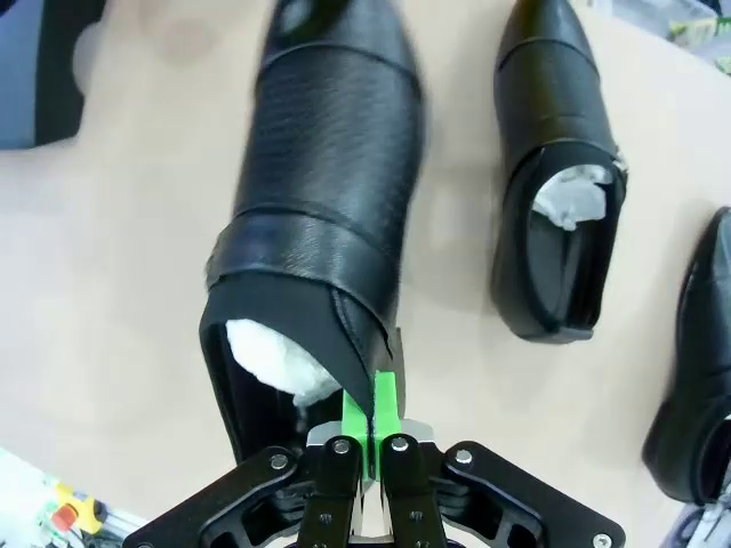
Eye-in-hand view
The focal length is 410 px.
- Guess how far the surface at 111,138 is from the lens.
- Roughly 31 centimetres.
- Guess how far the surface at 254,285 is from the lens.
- Roughly 12 centimetres.
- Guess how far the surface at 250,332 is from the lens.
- Roughly 13 centimetres.
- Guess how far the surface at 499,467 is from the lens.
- Roughly 9 centimetres.
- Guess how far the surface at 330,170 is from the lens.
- Roughly 13 centimetres.
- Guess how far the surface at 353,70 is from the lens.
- Roughly 14 centimetres.
